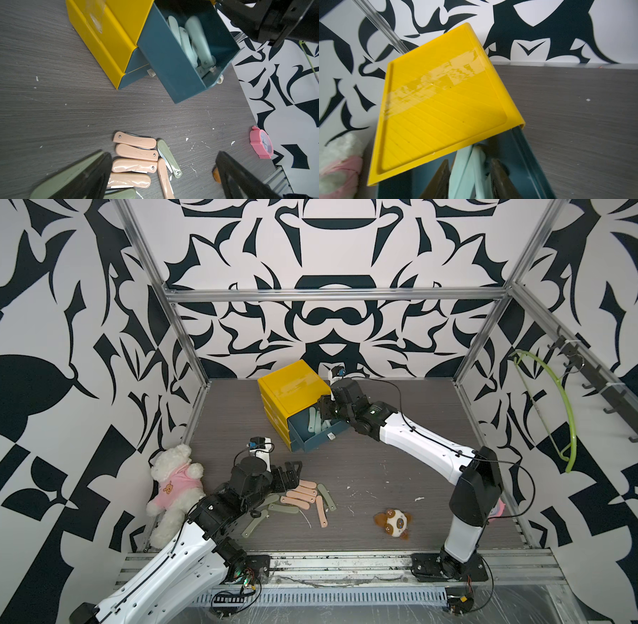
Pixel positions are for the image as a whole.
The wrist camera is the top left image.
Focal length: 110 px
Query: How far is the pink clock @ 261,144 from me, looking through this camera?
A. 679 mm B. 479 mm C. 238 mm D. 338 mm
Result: B
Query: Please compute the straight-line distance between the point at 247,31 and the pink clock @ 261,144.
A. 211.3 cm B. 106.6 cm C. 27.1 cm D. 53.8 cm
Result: D
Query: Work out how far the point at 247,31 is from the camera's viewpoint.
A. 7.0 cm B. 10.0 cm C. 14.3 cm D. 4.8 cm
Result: C
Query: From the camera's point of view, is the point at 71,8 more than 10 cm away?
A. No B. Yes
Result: B
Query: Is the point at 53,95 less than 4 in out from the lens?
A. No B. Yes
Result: A
